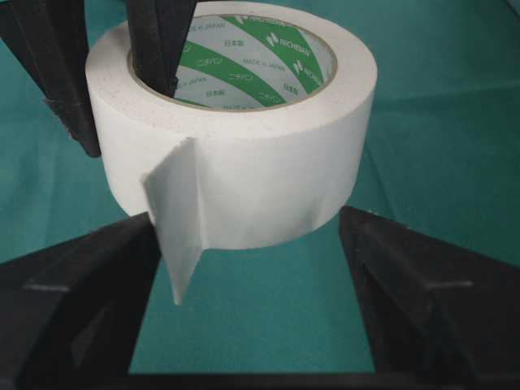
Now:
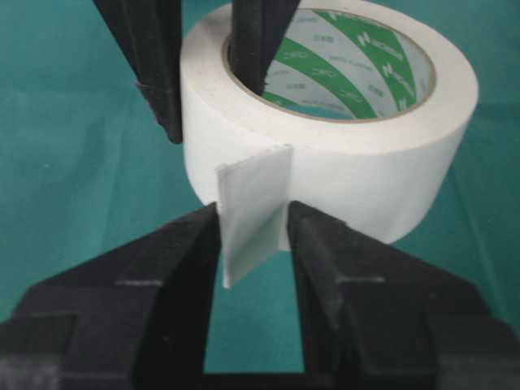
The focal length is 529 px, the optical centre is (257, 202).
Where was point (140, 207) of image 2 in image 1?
[78, 229]
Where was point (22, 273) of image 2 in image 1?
out of view
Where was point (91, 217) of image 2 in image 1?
[29, 244]
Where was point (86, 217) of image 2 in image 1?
[24, 245]
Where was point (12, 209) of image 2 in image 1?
out of view
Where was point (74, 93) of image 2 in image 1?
[5, 125]
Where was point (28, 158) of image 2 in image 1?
out of view
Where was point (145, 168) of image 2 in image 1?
[81, 191]
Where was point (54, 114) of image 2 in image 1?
out of view
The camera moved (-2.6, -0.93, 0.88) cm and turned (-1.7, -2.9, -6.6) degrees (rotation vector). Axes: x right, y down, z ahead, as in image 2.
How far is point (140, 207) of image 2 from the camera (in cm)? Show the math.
In image 1: (78, 229)
Lens distortion: small
With the camera's turn undone = (78, 229) rotated by (1.7, 2.9, 6.6) degrees = (106, 194)
Disparity in x = 106 - 140 = -34 px
Pixels from centre = 106 - 257 = -151 px
Depth = (focal length * move right - pixels from centre * move ahead) / disparity = (529 * (-2.6) - (-151) * 0.88) / (-34) = (-1375.4 - (-132.88)) / (-34) = -1242.52 / (-34) = 36.5 cm
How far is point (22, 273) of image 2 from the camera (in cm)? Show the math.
In image 1: out of view, so can't triangulate
Depth by eye ~ 33.4 cm
